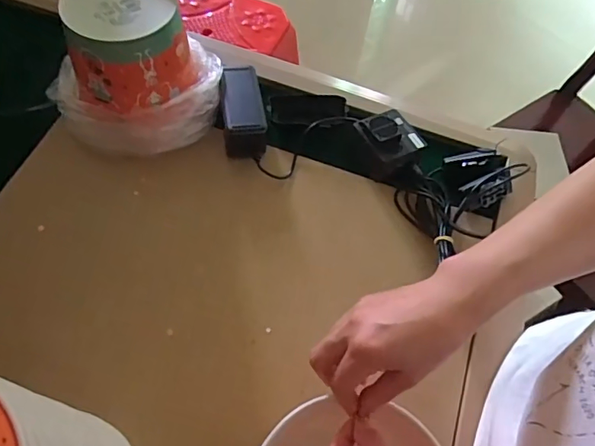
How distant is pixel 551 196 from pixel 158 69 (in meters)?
0.438

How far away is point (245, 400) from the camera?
50.6 cm

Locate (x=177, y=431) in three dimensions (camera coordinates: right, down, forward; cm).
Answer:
(-12.1, 21.0, 48.4)

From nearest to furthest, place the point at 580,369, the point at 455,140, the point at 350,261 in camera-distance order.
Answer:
the point at 580,369 < the point at 350,261 < the point at 455,140

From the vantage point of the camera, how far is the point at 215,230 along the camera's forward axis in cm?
61.1

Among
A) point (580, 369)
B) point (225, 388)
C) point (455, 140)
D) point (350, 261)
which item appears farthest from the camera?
point (455, 140)

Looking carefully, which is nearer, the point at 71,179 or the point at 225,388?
the point at 225,388

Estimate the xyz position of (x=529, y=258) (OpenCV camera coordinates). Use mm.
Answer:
(164, 25, 340)

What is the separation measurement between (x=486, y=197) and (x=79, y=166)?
1.722ft

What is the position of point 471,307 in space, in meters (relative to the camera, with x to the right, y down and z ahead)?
(0.121, 0.058, 0.335)

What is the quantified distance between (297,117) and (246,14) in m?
0.472

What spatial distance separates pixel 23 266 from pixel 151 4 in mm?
342

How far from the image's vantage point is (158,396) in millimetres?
498

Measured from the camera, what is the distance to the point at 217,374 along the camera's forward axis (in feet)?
1.695

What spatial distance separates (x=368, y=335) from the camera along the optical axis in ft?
1.095

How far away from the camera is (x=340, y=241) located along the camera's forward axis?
0.622 m

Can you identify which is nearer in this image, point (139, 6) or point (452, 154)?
point (139, 6)

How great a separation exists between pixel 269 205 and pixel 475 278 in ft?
1.103

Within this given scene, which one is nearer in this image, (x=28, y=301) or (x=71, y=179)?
(x=28, y=301)

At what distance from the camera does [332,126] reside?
0.657 m

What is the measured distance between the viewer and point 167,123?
0.597 metres

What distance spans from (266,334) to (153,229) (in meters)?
0.195

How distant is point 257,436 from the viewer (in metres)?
0.490
